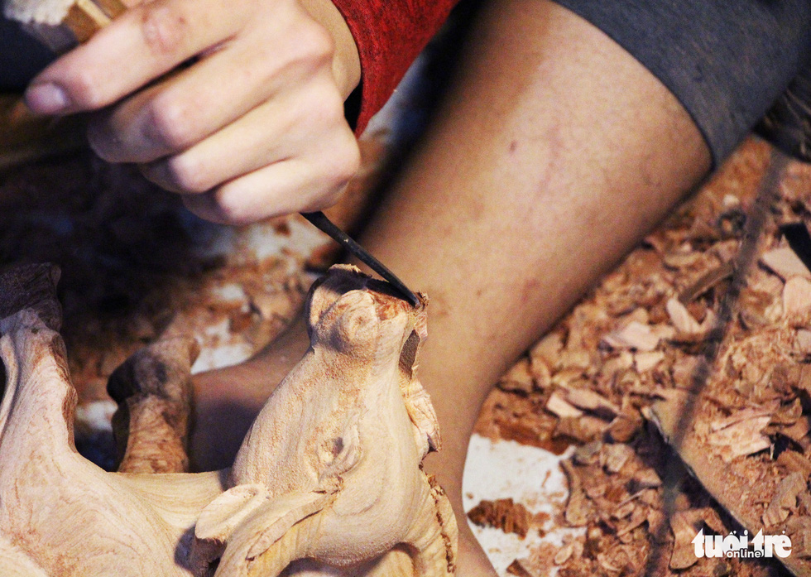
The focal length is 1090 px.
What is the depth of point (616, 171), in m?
0.529
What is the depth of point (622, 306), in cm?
57.6
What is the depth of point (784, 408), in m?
0.477
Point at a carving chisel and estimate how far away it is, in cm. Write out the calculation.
Position in the image: (361, 254)
Edges: (301, 213), (419, 302)
Apparent size = √((419 − 301)² + (302 − 213)²) = 148 px
Actual size ≈ 5.2 cm
Depth = focal length × actual size / apparent size = 1090 × 5.2 / 148 = 38.3 cm
